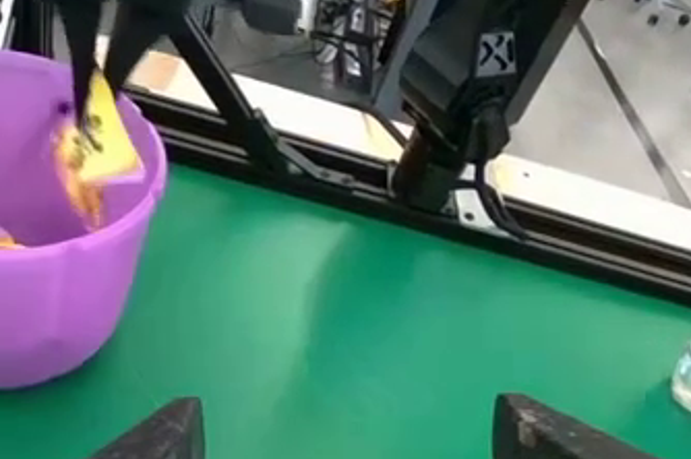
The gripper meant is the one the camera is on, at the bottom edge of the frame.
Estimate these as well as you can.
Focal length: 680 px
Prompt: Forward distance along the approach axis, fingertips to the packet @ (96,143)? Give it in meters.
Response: ~0.266 meters

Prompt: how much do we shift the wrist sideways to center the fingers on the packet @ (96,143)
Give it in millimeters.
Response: 107 millimeters to the left

